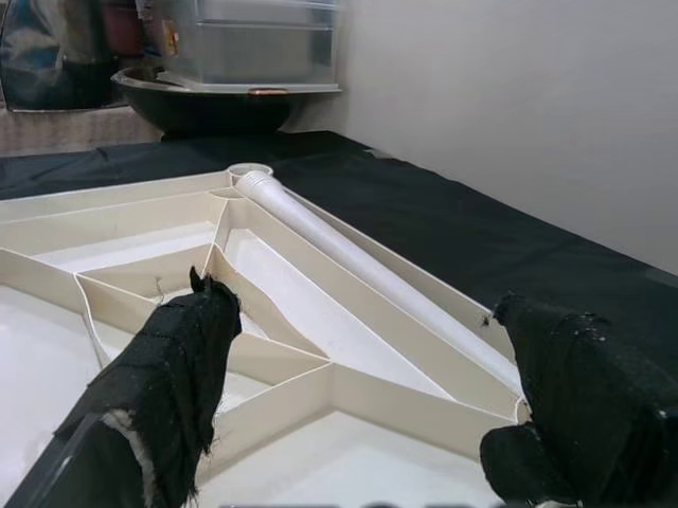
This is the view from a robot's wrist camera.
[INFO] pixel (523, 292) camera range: 40 centimetres
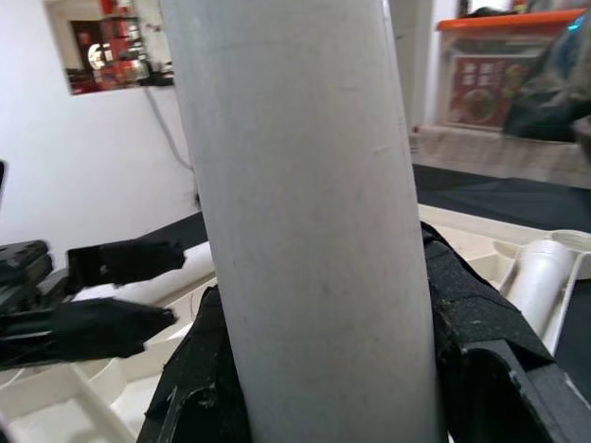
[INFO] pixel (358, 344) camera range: 6 centimetres
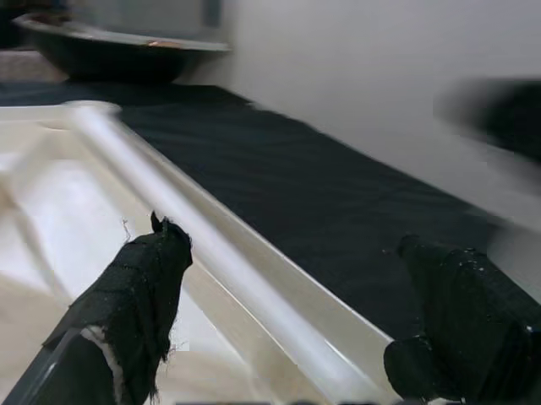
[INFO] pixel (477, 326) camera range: 7 centimetres
